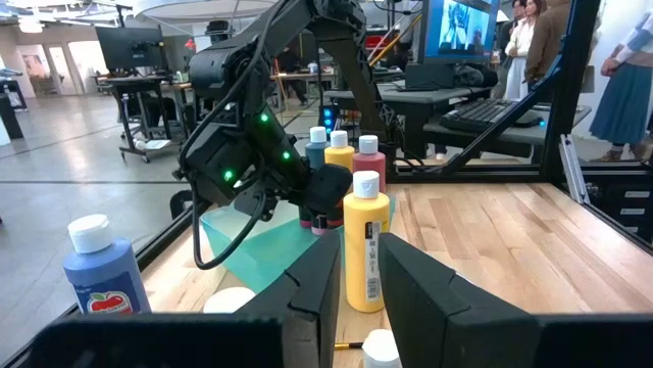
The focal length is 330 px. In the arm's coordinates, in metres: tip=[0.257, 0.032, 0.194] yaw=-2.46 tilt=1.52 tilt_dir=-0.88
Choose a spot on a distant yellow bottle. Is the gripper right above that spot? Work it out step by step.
Distant yellow bottle: at (364, 245)
Going straight down, the gripper lands: below the image
Gap right in the image: about 0.020 m
Gap up in the image: about 0.215 m
Image right, in the arm's axes = (cos(yaw), sin(yaw)) = (cos(-2.46), sin(-2.46)) = (-0.777, -0.630)
Image up, in the arm's axes = (-sin(yaw), cos(yaw)) = (0.630, -0.777)
Move = gap right * image right + gap up * image up = 0.020 * (-0.777, -0.630) + 0.215 * (0.630, -0.777) = (0.120, -0.180) m
Goal = tip + move = (0.257, 0.032) + (0.120, -0.180) = (0.377, -0.148) m
Distance to move = sqrt(0.120^2 + (-0.180)^2) = 0.216 m
Lined up (within 0.02 m)? 0.216 >= 0.02, so no
